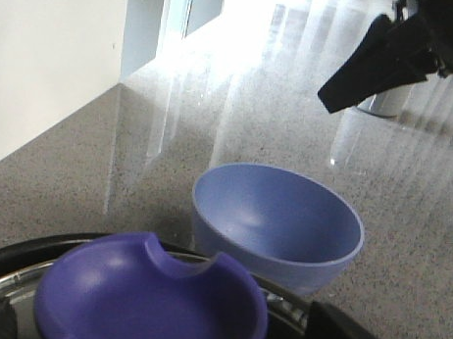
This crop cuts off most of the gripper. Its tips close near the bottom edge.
- closer to fingertips, the bowl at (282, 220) vs the dark-blue cupped knob: The dark-blue cupped knob
